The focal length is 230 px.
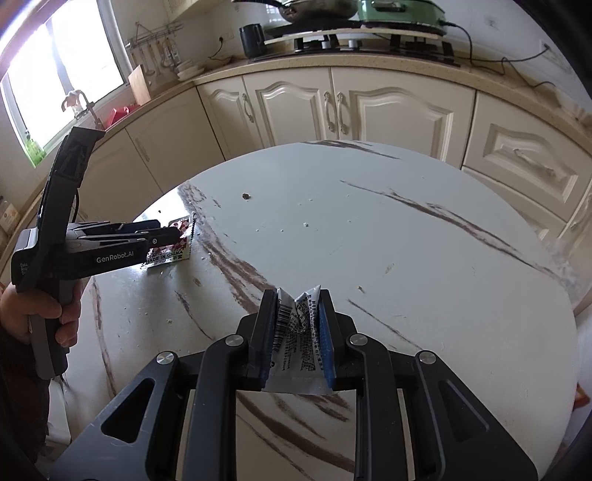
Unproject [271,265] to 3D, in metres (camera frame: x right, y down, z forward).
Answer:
(-0.017, 0.022, 0.184)

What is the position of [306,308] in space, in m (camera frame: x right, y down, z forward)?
(0.008, 0.038, 0.120)

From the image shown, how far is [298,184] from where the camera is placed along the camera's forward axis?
0.246 metres

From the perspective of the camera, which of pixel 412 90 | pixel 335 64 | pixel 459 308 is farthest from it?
pixel 335 64

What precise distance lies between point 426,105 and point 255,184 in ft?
1.625

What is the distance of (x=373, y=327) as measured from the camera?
13.6 centimetres

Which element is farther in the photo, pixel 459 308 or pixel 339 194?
pixel 339 194

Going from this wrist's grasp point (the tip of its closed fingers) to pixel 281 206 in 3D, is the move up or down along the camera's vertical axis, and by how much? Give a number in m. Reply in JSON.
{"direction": "up", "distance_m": 0.068}

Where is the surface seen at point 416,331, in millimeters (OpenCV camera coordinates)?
(81, 61, 126)

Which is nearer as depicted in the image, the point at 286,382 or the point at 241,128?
the point at 286,382

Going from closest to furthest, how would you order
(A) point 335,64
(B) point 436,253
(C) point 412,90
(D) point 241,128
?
1. (B) point 436,253
2. (C) point 412,90
3. (A) point 335,64
4. (D) point 241,128

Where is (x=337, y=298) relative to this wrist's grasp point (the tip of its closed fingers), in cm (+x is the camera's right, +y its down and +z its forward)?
(3.1, 0.6, 2.6)

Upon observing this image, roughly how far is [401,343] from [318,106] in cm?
73.1

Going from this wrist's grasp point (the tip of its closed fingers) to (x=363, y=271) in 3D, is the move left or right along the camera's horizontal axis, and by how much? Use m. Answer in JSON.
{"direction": "right", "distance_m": 0.052}

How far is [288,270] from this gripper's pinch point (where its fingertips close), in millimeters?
50

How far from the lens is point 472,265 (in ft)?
0.469

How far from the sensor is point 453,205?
0.184 m

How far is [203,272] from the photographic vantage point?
193 millimetres

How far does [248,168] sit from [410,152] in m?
0.213

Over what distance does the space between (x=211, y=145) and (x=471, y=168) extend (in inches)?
49.51

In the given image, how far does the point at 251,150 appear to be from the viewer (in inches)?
42.56

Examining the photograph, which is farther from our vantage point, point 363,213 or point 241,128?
point 241,128

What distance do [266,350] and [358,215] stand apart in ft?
0.513

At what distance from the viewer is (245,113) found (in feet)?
2.964

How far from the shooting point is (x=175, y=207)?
10.62 inches

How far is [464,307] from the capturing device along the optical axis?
125 mm

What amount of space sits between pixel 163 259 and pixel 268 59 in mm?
843
